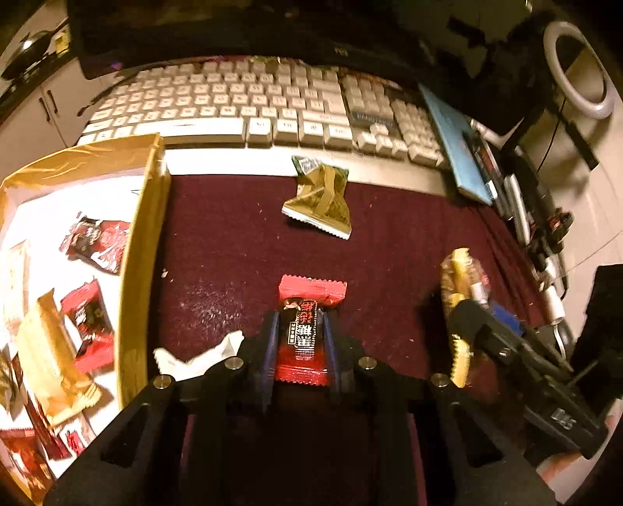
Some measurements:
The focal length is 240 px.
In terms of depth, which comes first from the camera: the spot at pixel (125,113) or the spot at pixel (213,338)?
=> the spot at pixel (213,338)
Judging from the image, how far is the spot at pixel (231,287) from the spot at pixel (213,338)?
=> approximately 3.3 centimetres
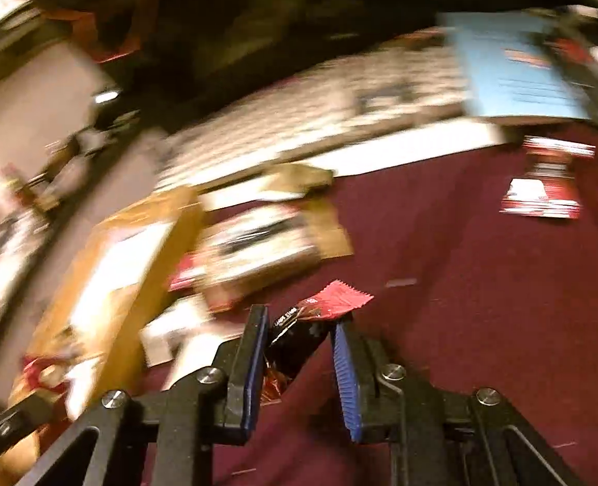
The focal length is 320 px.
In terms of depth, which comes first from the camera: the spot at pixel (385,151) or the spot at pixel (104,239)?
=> the spot at pixel (385,151)
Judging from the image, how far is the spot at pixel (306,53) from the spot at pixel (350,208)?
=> approximately 22.5 centimetres
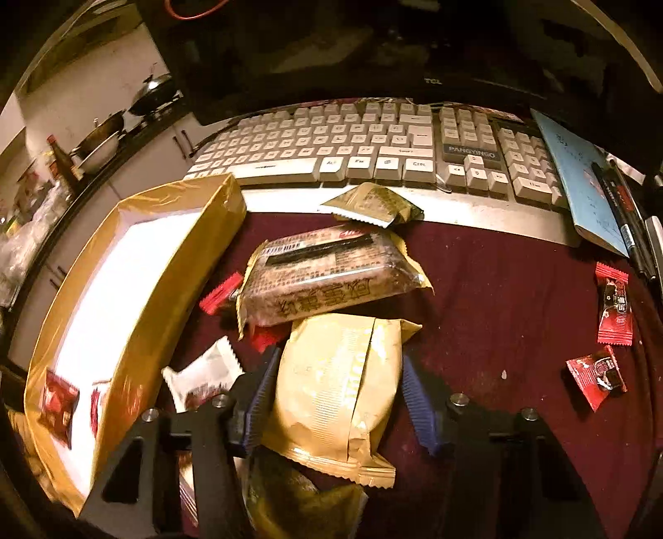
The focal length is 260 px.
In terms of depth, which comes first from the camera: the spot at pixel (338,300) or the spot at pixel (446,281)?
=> the spot at pixel (338,300)
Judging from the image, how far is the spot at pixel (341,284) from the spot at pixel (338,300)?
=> approximately 0.8 centimetres
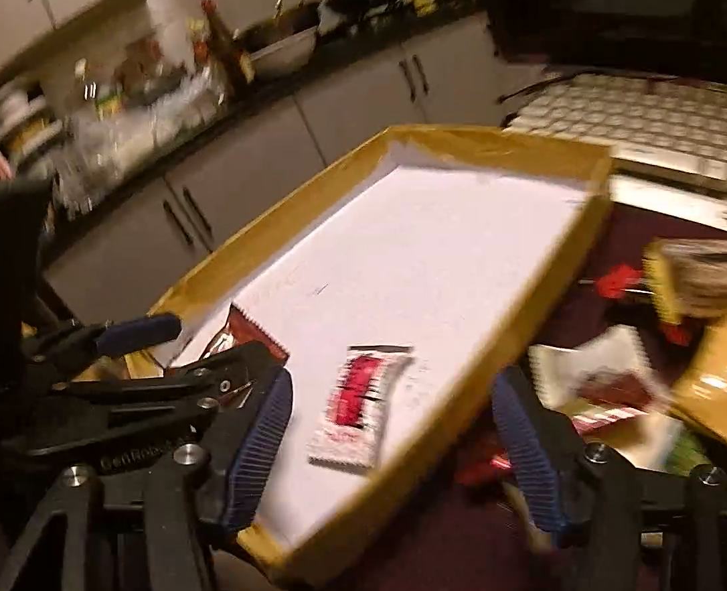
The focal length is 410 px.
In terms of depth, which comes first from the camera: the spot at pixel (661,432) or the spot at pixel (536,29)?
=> the spot at pixel (661,432)
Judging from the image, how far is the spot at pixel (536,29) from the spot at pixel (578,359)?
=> approximately 37.1 centimetres
